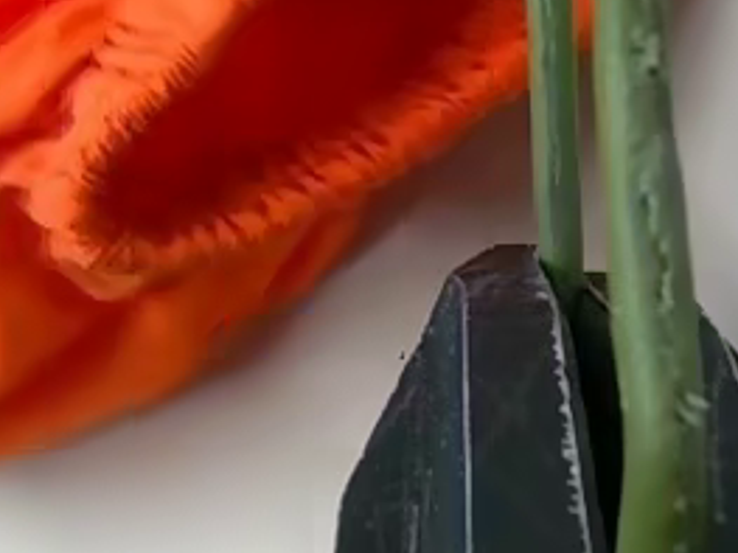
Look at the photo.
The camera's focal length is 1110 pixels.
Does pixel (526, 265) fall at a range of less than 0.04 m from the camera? No
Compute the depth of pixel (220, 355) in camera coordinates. 154 mm
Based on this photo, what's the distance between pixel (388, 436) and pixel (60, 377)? 96 mm
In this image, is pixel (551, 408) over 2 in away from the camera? Yes
